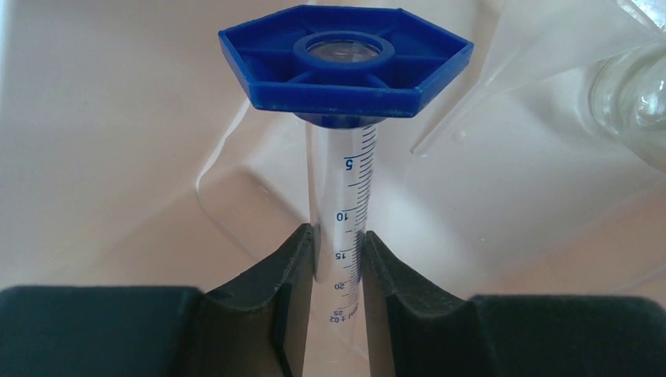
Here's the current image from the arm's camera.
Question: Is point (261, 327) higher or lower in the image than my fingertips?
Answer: lower

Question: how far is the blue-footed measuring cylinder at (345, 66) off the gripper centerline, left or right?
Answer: 0.1 in to the right

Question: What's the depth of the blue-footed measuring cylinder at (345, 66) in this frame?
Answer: approx. 3.1 in

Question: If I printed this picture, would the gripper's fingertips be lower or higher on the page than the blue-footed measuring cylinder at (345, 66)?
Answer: lower

